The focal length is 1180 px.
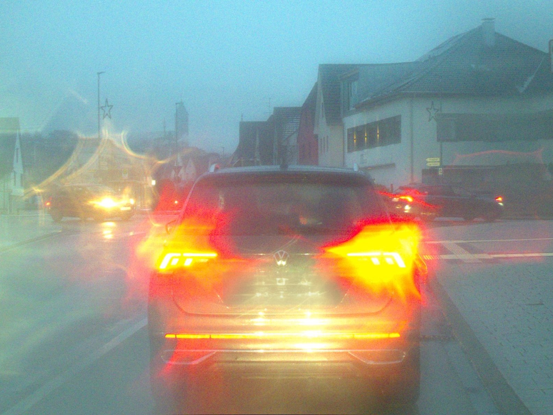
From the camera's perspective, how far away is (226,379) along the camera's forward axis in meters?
7.15

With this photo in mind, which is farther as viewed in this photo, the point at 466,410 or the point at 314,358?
the point at 466,410

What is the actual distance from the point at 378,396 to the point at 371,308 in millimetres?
527

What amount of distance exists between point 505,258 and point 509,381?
12823 mm

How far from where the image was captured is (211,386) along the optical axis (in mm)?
7167

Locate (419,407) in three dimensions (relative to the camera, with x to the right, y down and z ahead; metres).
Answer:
(0.91, 1.26, 7.50)

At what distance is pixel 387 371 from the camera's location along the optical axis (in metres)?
7.14

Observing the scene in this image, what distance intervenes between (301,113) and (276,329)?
1313 millimetres

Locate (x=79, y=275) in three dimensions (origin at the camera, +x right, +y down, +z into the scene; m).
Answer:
(-3.13, 1.08, 18.82)

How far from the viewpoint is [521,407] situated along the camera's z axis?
8012 mm

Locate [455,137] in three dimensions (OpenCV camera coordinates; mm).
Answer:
(10998, -4256, 72819)

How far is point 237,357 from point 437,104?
219 feet

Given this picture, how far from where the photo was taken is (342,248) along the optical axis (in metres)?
7.26

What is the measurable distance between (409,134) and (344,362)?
66939mm

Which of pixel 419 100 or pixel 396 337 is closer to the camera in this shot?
pixel 396 337

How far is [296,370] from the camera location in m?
7.13

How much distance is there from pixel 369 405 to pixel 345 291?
28.4 inches

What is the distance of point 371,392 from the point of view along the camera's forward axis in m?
7.14

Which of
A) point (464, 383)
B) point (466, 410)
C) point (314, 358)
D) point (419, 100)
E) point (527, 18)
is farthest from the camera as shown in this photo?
point (419, 100)

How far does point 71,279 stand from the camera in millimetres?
18670

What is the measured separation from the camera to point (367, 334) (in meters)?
7.15

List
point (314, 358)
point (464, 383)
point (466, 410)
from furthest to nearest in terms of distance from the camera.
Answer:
point (464, 383) → point (466, 410) → point (314, 358)

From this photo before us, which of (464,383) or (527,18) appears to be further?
(527,18)
